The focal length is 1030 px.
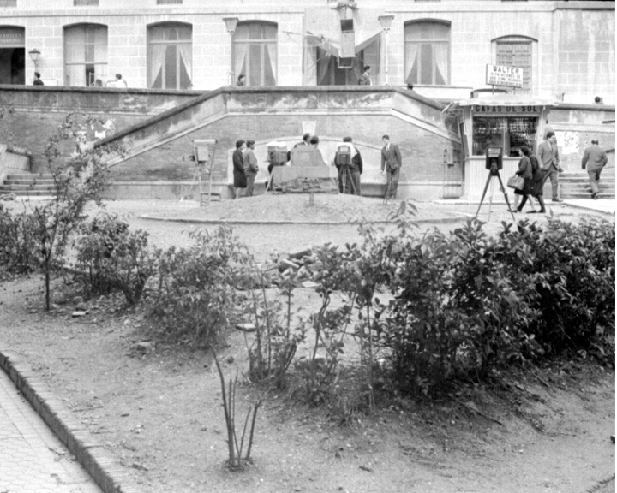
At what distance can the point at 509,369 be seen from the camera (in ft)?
27.3

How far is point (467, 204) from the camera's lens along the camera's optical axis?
2581cm

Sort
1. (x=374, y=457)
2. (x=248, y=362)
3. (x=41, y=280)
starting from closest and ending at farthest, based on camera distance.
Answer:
(x=374, y=457), (x=248, y=362), (x=41, y=280)

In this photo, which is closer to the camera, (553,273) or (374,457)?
(374,457)

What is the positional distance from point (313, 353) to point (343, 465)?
1203mm

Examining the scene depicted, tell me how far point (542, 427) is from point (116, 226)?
498cm

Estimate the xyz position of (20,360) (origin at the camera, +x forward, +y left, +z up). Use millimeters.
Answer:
(8711, 2444, -969)

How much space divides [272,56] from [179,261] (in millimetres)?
31186

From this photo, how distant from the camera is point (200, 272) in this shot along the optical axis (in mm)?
8375

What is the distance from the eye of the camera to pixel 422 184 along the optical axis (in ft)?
94.8

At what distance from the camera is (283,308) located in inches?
362

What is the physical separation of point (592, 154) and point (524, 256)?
789 inches

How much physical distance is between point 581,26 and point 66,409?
3436cm

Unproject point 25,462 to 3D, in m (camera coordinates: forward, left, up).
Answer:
(6.70, 1.85, -1.41)

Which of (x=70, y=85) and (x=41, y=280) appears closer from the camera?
(x=41, y=280)

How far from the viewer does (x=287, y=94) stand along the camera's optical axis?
29.9 m

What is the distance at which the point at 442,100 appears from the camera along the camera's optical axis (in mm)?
33812

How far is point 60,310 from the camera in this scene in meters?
10.5

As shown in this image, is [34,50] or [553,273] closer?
[553,273]

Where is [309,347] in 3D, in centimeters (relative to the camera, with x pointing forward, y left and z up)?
(809, -1, -79)

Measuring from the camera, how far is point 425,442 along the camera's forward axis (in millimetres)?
6957

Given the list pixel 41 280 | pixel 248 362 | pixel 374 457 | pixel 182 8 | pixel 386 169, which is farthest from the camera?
pixel 182 8

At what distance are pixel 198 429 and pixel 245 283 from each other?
4.46 feet
